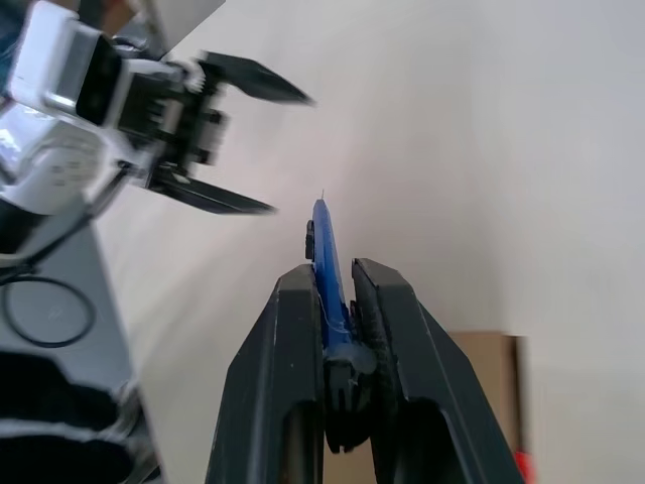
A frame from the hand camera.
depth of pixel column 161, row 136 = 22cm.
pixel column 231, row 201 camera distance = 22cm.
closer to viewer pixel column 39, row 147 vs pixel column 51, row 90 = Pixel column 51, row 90.
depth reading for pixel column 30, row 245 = 29cm.
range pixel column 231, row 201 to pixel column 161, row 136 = 5cm.
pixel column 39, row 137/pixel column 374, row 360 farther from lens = Pixel column 39, row 137.
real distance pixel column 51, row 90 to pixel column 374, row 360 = 19cm.
